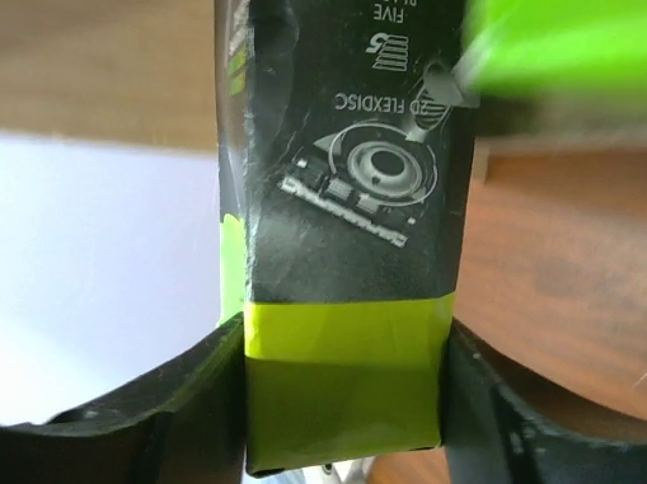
The packet at column 338, row 41 is located 80 millimeters from the end effector's fingertips.
